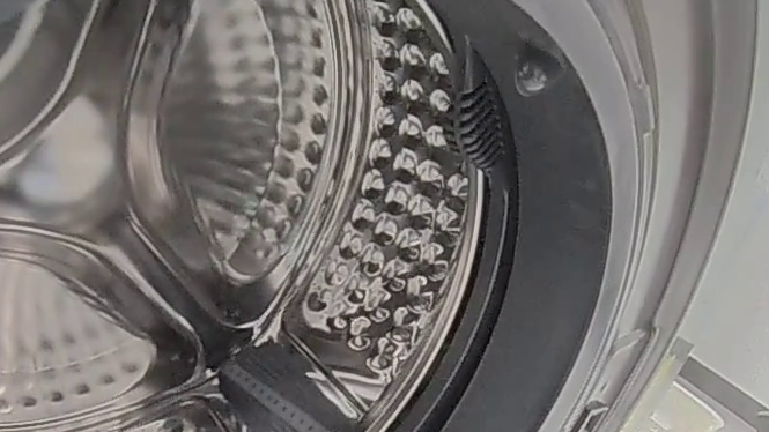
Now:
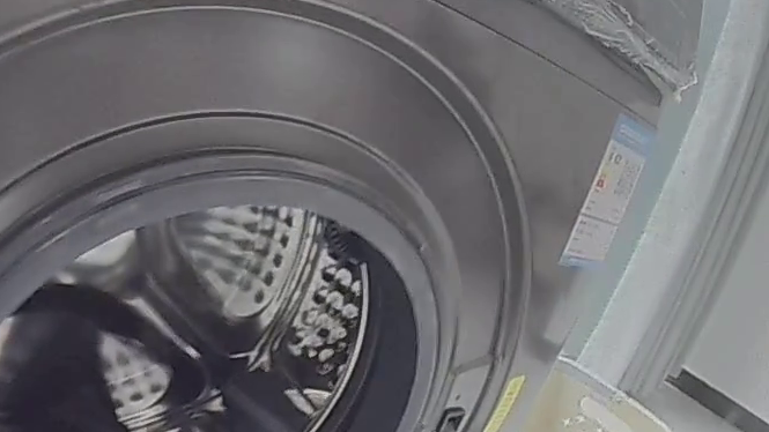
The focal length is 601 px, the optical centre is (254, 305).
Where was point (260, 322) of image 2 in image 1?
[271, 281]
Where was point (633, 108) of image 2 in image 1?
out of view
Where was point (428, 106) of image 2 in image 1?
out of view
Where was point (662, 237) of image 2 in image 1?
hidden
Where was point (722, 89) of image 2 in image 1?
hidden
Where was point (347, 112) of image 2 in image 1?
out of view
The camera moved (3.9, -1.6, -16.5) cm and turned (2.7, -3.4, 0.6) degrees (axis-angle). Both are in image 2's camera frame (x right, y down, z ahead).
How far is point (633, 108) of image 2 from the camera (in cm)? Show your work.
Match in image 1: out of view, so can't triangulate
Depth ≈ 35.2 cm
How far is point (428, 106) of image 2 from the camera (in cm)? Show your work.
Match in image 1: out of view, so can't triangulate
Depth ≈ 28.4 cm
